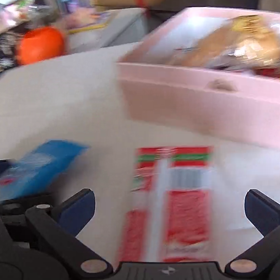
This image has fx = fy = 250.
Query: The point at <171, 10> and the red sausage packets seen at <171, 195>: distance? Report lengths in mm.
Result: 2554 mm.
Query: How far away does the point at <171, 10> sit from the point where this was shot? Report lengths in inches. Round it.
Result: 92 in.
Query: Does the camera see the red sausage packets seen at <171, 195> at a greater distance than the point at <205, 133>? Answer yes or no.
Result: No.
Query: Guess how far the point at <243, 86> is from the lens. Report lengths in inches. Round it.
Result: 7 in.
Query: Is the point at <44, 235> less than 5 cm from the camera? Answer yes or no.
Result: No.
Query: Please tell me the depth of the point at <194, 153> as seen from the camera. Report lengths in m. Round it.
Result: 0.22 m.
